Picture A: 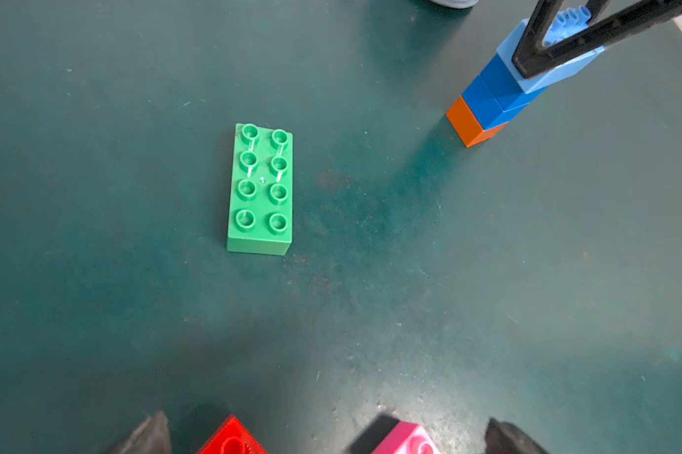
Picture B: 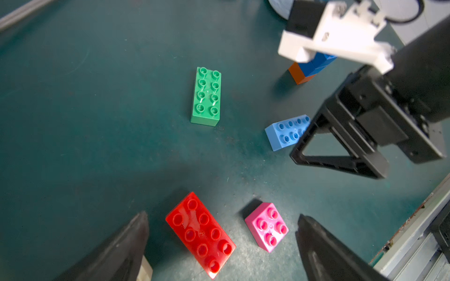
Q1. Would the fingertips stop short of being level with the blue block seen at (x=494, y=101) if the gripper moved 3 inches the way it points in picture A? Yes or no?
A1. yes

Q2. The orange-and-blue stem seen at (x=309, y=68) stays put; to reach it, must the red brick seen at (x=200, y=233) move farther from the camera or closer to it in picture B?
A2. farther

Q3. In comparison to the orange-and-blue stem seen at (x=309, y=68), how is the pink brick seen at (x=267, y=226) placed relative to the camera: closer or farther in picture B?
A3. closer

